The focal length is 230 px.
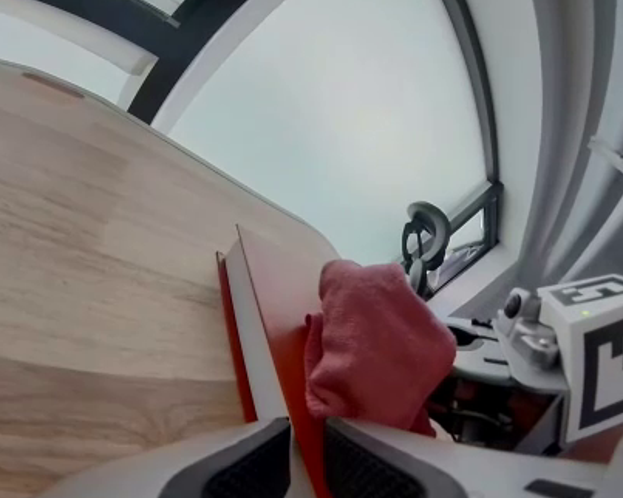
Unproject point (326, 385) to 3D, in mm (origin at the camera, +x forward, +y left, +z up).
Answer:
(98, -8, -65)

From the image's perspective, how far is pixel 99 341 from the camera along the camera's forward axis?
0.264 ft

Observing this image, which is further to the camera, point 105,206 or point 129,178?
point 129,178

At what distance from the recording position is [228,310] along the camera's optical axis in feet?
0.53

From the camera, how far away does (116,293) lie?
107 mm

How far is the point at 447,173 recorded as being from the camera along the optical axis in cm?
128.9

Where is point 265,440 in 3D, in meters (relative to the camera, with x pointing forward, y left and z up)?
(0.067, 0.017, -0.070)

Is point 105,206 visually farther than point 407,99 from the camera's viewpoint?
No

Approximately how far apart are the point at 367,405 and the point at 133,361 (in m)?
0.11

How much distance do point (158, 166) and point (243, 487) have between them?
0.33m

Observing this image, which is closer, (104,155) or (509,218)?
(104,155)

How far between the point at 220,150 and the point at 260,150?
5.69 inches

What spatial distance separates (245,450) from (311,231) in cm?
57.6

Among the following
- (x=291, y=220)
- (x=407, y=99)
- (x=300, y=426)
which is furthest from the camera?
(x=407, y=99)

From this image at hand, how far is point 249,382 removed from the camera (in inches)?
4.62

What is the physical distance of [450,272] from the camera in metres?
2.17

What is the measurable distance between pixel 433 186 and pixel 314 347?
4.747 feet

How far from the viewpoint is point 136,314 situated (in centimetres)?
10.6

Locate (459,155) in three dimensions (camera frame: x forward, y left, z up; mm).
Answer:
(1229, -837, 567)

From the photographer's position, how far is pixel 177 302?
0.442 feet

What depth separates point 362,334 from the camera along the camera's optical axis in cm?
10.5

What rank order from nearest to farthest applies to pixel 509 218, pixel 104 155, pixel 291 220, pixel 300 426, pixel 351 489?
pixel 351 489 → pixel 300 426 → pixel 104 155 → pixel 291 220 → pixel 509 218

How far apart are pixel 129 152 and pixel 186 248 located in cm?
16.9
